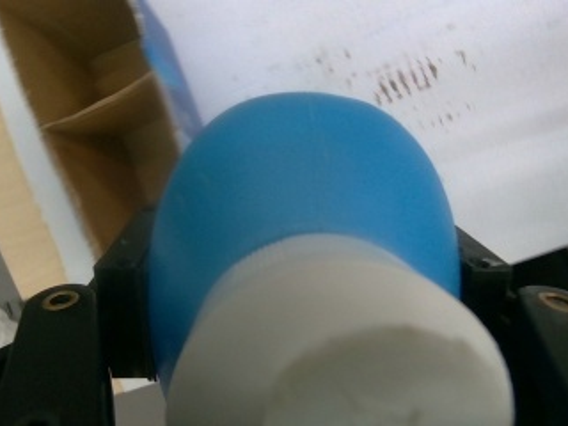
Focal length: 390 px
How far away does the spot at (329, 50) sit from the point where this was shot? No need to be exact.
About 43 cm
How far away does the spot at (38, 77) sit from the point where this was shot? No need to be exact.
About 29 cm
How far away does the spot at (102, 201) sit from the point where this was shot? No need to be exact.
About 33 cm
How far away does the spot at (112, 339) sit from the point where this was shot? No need to be exact.
About 9 cm
How far away does the spot at (304, 20) sit from the point where this was shot? No need to be exact.
About 42 cm
How far away does the spot at (224, 25) sit from the point where this was shot? No need to be exact.
About 42 cm
From the camera, how far is the spot at (536, 84)? No need to be exact.
About 44 cm
Say how far the spot at (304, 20) is from the spot at (38, 77). No need to be exact.
About 27 cm
